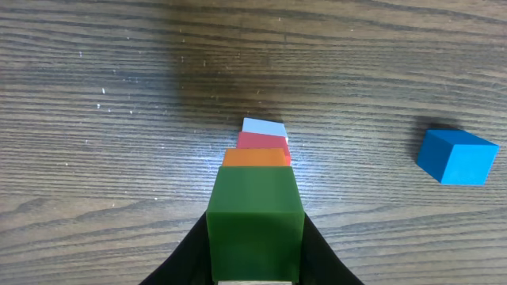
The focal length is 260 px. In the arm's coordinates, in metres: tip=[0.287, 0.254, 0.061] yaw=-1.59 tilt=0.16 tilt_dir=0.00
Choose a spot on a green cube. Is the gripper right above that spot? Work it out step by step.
Green cube: at (254, 213)
Where the gripper would land: (253, 224)
Offset right in the image ≈ 0.001 m
Offset up in the image ≈ 0.020 m
Image right, in the arm's axes = (cos(yaw), sin(yaw)) = (cos(-1.59), sin(-1.59)) = (-0.019, -1.000)
Image up, in the arm's axes = (-sin(yaw), cos(yaw)) = (1.000, -0.019)
Move = offset right × image right + offset up × image up = 0.001 × (-0.019, -1.000) + 0.020 × (1.000, -0.019) = (0.020, -0.001) m
Target = tip + move = (0.287, 0.254) + (0.020, -0.001) = (0.307, 0.253) m
Length of the move = √(0.020² + (-0.001)²) = 0.02002 m
Lined up (within 0.02 m)? 0.02002 ≥ 0.02, so no
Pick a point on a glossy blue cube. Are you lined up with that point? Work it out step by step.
Glossy blue cube: at (456, 154)
Where the gripper would land: (253, 224)
Offset right in the image ≈ 0.115 m
Offset up in the image ≈ 0.011 m
Image right, in the arm's axes = (cos(yaw), sin(yaw)) = (cos(-1.59), sin(-1.59)) = (-0.019, -1.000)
Image up, in the arm's axes = (-sin(yaw), cos(yaw)) = (1.000, -0.019)
Move = offset right × image right + offset up × image up = 0.115 × (-0.019, -1.000) + 0.011 × (1.000, -0.019) = (0.009, -0.115) m
Target = tip + move = (0.287, 0.254) + (0.009, -0.115) = (0.296, 0.139) m
Length of the move = √(0.009² + (-0.115)²) = 0.115 m
Lined up (within 0.02 m)? 0.115 ≥ 0.02, so no
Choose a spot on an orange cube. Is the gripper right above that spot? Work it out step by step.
Orange cube: at (240, 157)
Where the gripper would land: (253, 224)
Offset right in the image ≈ -0.005 m
Offset up in the image ≈ 0.024 m
Image right, in the arm's axes = (cos(yaw), sin(yaw)) = (cos(-1.59), sin(-1.59)) = (-0.019, -1.000)
Image up, in the arm's axes = (-sin(yaw), cos(yaw)) = (1.000, -0.019)
Move = offset right × image right + offset up × image up = -0.005 × (-0.019, -1.000) + 0.024 × (1.000, -0.019) = (0.024, 0.005) m
Target = tip + move = (0.287, 0.254) + (0.024, 0.005) = (0.311, 0.259) m
Length of the move = √(0.024² + 0.005²) = 0.025 m
Lined up (within 0.02 m)? 0.025 ≥ 0.02, so no
